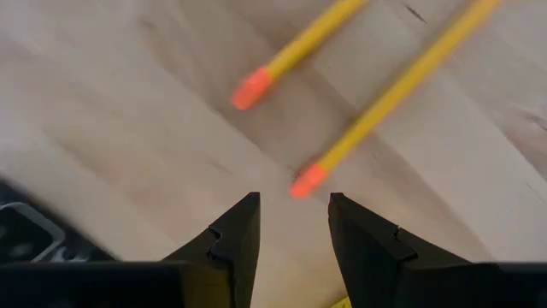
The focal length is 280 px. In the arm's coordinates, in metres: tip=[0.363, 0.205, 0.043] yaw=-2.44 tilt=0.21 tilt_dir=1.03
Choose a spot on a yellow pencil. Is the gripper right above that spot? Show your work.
Yellow pencil: pixel (314, 174)
Going straight down, the gripper lands at: (307, 153)
Offset right in the image ≈ 0.005 m
Offset up in the image ≈ -0.010 m
Image right, in the arm's axes = (cos(yaw), sin(yaw)) = (cos(-2.44), sin(-2.44)) = (-0.764, -0.645)
Image up, in the arm's axes = (-sin(yaw), cos(yaw)) = (0.645, -0.764)
Move = offset right × image right + offset up × image up = 0.005 × (-0.764, -0.645) + (-0.010) × (0.645, -0.764) = (-0.010, 0.004) m
Target = tip + move = (0.363, 0.205) + (-0.010, 0.004) = (0.353, 0.209) m
Distance to move = √((-0.010)² + 0.004²) = 0.011 m
Lined up (within 0.02 m)? 0.011 < 0.02, so yes
